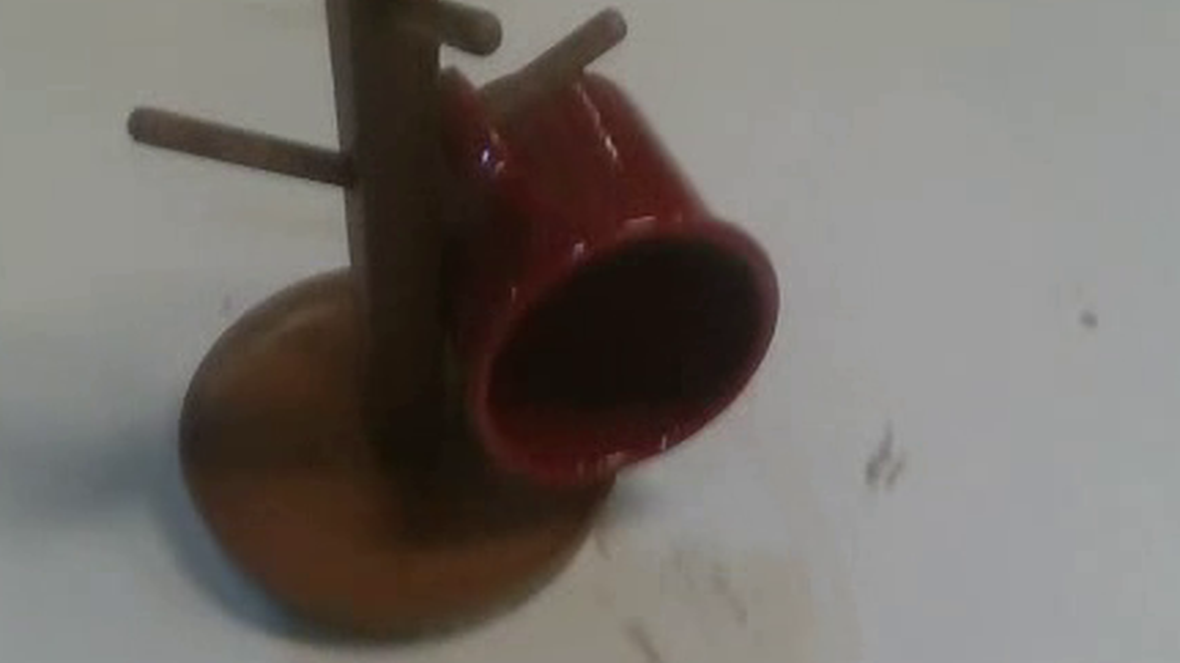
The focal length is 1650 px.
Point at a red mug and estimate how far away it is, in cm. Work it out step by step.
Location: (609, 308)
Opposite edges: (607, 81), (613, 472)
Span in pixels = sqrt((613 - 607)^2 + (472 - 81)^2) = 391 px
True span: about 11.9 cm
Distance = focal length * true span / span in pixels = 1650 * 11.9 / 391 = 50.2 cm
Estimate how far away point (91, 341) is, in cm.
59.4
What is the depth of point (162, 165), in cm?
64.5
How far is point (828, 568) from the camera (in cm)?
54.5
